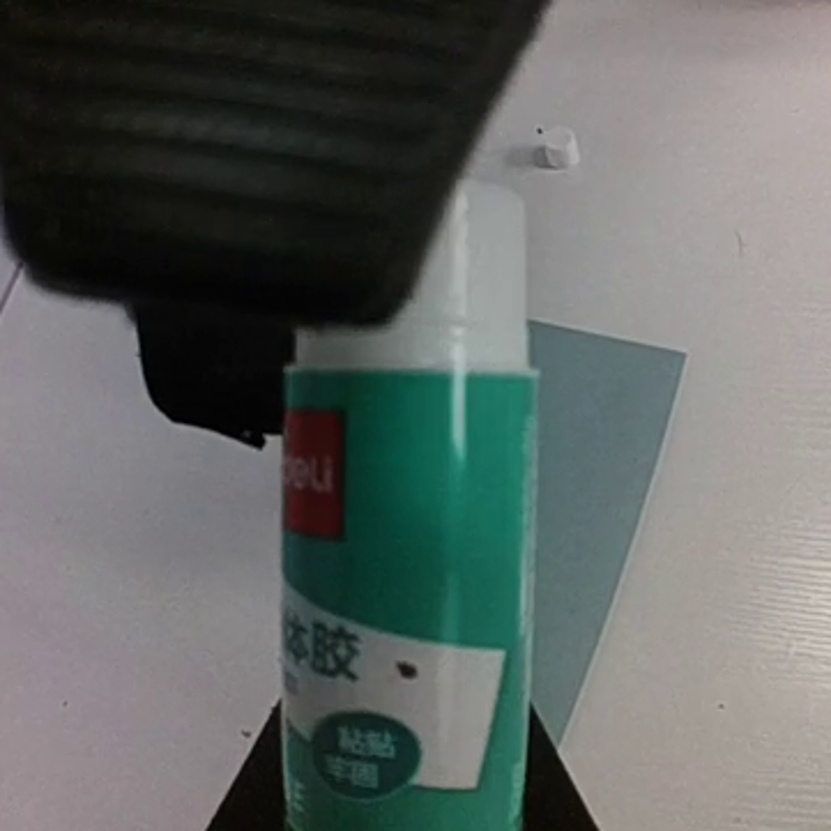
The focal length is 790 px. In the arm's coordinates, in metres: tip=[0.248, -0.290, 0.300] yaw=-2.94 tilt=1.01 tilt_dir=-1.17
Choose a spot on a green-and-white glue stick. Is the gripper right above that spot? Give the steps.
Green-and-white glue stick: at (410, 427)
Spot straight below the gripper: (594, 714)
Offset right in the image ≈ 0.019 m (as if seen from straight overhead; perspective puts the point's pixel left of the landing spot)
Offset up in the image ≈ 0.017 m
Image right, in the arm's axes = (cos(yaw), sin(yaw)) = (cos(-2.94), sin(-2.94)) = (-0.980, -0.200)
Image up, in the arm's axes = (-sin(yaw), cos(yaw)) = (0.200, -0.980)
Move = offset right × image right + offset up × image up = 0.019 × (-0.980, -0.200) + 0.017 × (0.200, -0.980) = (-0.015, -0.020) m
Target = tip + move = (0.248, -0.290) + (-0.015, -0.020) = (0.233, -0.310) m
Distance to move = √((-0.015)² + (-0.020)²) = 0.025 m
Lined up (within 0.02 m)? 0.025 ≥ 0.02, so no
